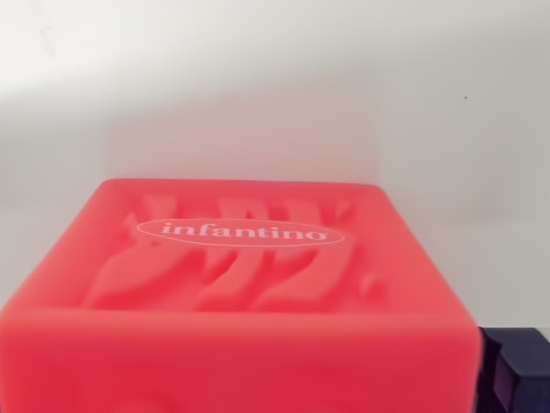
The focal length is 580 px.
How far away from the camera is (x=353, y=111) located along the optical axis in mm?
109

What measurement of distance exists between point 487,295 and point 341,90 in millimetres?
52

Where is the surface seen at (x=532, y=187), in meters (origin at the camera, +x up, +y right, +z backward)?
(0.004, 0.049, -0.115)

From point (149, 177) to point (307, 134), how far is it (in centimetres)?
3.2

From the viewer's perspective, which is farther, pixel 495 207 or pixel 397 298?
pixel 495 207

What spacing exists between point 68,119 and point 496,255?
0.287ft

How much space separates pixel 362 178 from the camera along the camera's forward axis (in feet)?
0.373

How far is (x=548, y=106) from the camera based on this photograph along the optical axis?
0.361ft

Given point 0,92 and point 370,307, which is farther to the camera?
point 0,92

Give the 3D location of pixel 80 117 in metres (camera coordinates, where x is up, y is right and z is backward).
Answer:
(0.017, -0.037, -0.108)

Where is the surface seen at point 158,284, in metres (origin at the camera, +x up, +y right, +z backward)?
(-0.010, -0.015, -0.077)

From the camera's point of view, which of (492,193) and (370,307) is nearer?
(370,307)

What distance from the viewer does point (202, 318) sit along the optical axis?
0.069 meters

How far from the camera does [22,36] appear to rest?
4.07 inches

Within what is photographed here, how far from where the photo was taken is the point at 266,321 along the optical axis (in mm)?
69

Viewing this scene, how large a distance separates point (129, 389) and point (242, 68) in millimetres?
61

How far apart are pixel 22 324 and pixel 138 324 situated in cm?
1.3

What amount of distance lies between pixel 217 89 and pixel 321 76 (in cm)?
1.9

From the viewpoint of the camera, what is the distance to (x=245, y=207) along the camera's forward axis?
0.331ft

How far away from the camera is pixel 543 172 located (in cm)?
11.4

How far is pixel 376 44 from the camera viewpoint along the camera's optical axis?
0.346ft
